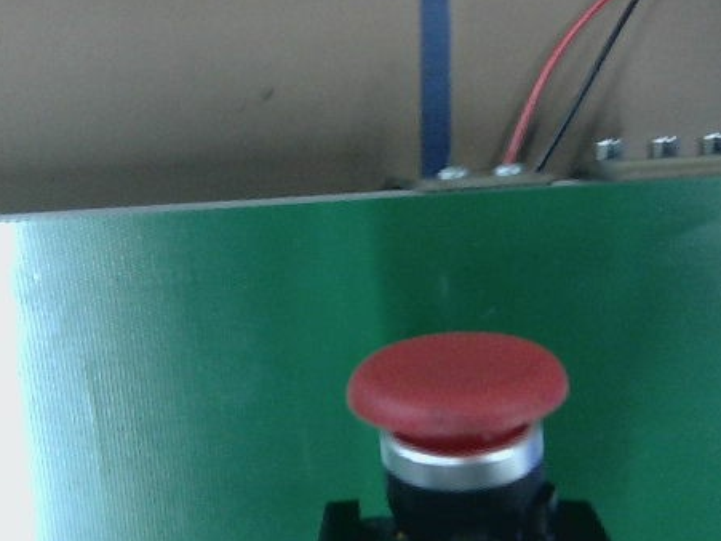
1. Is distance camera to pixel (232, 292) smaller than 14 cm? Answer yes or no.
no
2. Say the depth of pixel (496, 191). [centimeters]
~18.3 cm
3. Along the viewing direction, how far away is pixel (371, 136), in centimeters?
~25.1 cm
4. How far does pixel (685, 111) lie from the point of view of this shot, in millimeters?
~253 mm
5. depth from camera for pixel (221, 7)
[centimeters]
~24.2 cm
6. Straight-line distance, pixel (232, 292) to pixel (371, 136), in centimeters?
~8.9 cm
